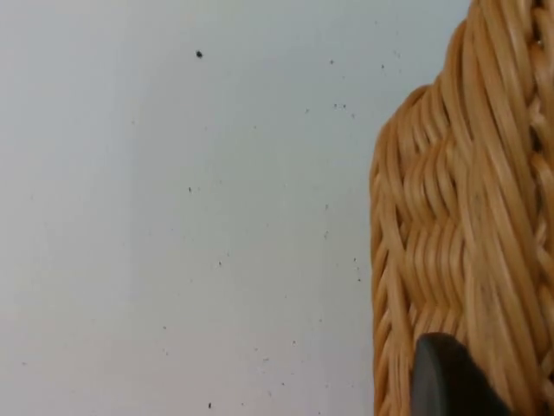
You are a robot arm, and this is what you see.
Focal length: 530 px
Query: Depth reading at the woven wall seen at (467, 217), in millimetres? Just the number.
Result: 114
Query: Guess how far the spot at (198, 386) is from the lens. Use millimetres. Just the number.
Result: 165
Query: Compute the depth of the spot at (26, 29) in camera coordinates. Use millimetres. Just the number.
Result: 168
